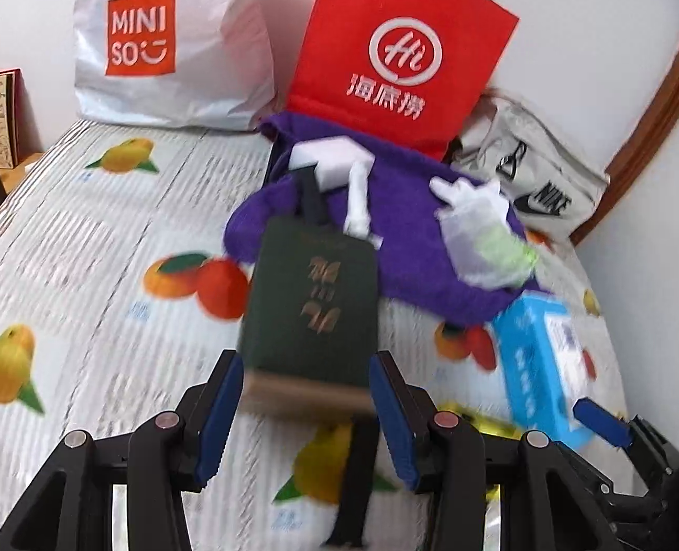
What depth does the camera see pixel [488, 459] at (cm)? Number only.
6.7
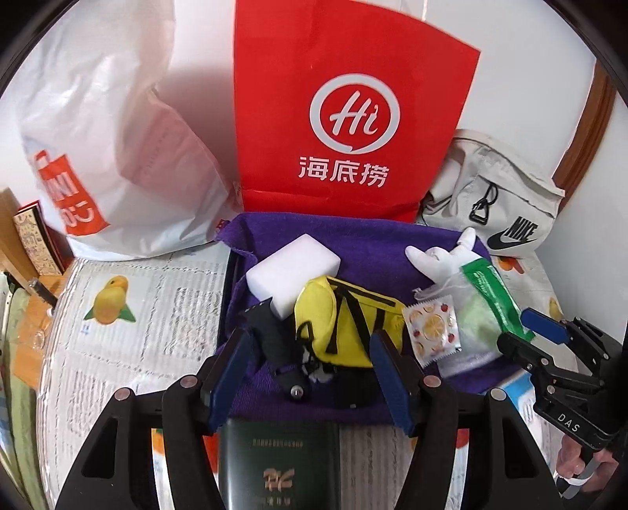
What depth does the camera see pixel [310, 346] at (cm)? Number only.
17.4
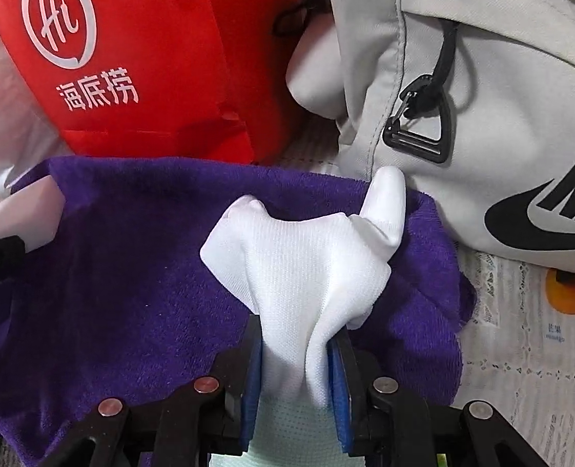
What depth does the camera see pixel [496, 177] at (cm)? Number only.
11.9
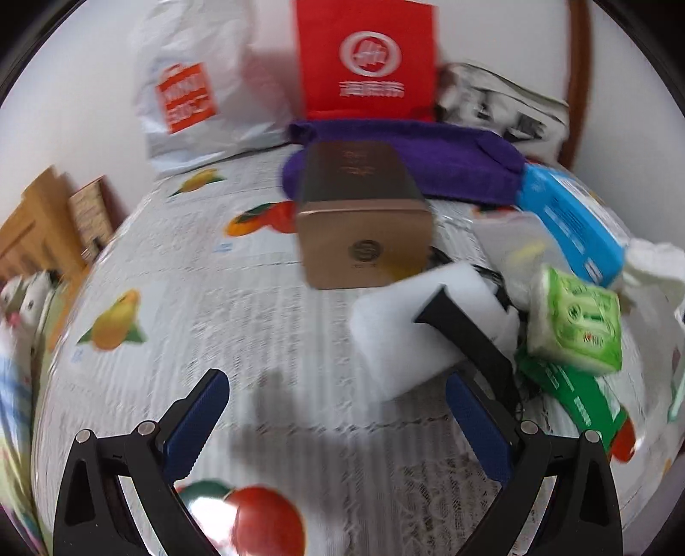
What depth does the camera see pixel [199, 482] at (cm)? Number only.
9.9
